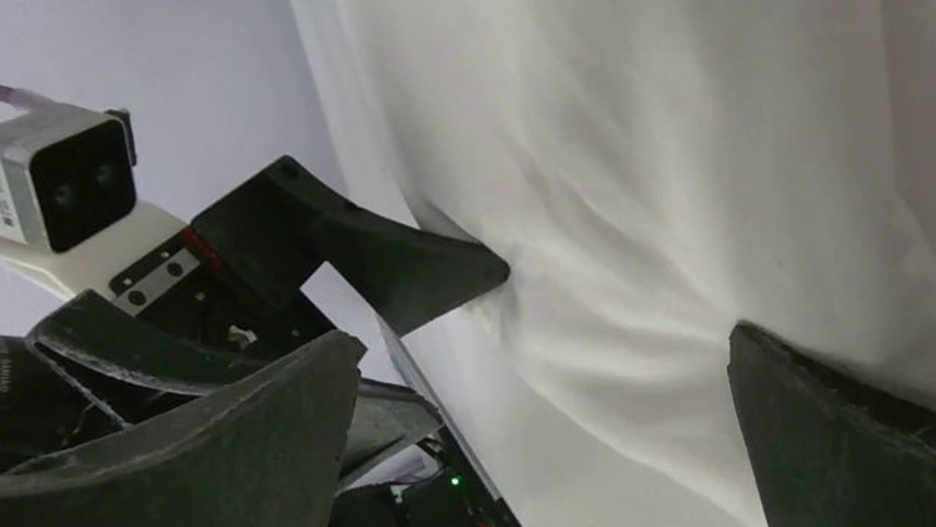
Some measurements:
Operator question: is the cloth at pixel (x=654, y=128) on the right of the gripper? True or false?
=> true
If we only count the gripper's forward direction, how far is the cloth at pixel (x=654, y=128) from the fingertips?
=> 0.030 m
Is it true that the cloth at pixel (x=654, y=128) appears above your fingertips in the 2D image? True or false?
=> true
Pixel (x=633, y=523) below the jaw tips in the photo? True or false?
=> true
